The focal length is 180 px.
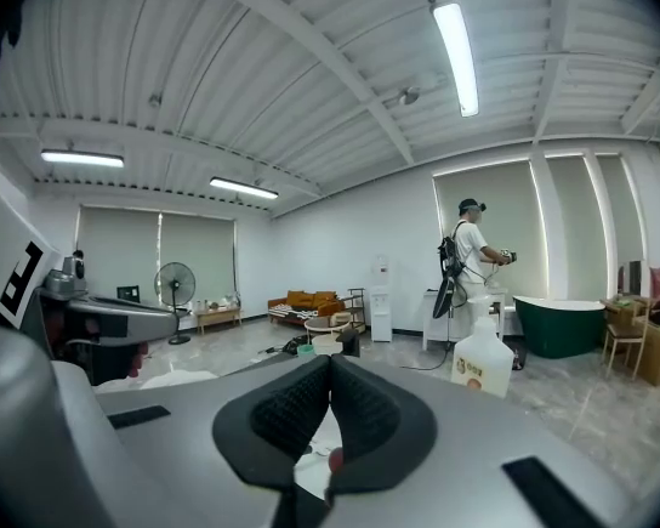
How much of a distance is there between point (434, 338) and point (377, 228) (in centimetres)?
211.0

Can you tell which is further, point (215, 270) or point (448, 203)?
point (215, 270)

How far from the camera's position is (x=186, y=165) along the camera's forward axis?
2441 millimetres

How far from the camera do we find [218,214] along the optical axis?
13.556 feet

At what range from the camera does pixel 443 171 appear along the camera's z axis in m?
2.657

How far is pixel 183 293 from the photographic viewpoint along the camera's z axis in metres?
3.093

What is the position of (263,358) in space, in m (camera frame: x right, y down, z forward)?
(-0.960, 1.380, 2.412)

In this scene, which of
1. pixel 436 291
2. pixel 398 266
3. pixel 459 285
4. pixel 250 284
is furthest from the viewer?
pixel 250 284

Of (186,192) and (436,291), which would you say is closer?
(436,291)

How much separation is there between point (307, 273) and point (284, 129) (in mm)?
3080

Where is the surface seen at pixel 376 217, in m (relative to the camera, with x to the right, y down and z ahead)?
(0.894, -0.882, 3.388)

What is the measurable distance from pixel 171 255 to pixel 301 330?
340.8cm

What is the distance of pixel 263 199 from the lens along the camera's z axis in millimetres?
4382

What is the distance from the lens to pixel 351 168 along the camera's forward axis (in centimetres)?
326.5

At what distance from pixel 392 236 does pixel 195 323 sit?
4.601m

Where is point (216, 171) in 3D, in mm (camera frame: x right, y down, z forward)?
(-2084, -1693, 2837)

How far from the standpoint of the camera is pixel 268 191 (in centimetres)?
317.9

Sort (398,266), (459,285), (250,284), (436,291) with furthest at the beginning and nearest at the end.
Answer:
(250,284), (398,266), (436,291), (459,285)

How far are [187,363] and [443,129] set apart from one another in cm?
507.0

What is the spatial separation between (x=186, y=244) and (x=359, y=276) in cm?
402.4

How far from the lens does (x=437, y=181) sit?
9.066 feet

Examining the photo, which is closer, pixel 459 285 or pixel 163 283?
pixel 459 285

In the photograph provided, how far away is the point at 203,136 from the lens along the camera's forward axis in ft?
6.294
